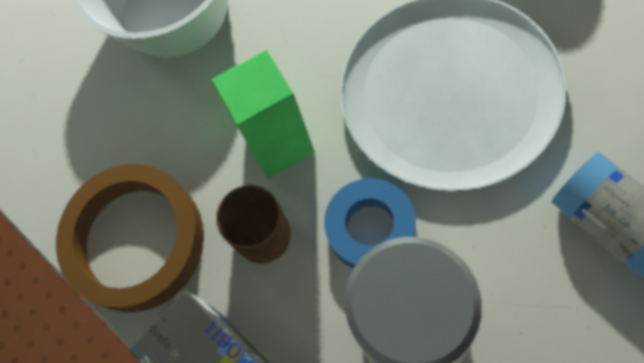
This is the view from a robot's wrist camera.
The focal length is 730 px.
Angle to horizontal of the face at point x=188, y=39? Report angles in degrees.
73
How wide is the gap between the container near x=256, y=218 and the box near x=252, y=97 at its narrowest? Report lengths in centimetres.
2.0
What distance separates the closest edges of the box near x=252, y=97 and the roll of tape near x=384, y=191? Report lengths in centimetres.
3.9
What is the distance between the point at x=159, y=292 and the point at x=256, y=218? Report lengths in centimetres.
8.4
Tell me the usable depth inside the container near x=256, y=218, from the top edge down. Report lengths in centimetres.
4.4
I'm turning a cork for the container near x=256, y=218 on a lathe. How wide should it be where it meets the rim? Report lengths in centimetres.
3.9
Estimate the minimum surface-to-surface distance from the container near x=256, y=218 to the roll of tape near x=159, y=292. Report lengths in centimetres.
2.1
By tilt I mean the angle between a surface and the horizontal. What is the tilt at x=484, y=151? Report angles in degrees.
0
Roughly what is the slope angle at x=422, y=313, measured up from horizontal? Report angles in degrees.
0
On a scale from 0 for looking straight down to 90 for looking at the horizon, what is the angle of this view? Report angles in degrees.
20
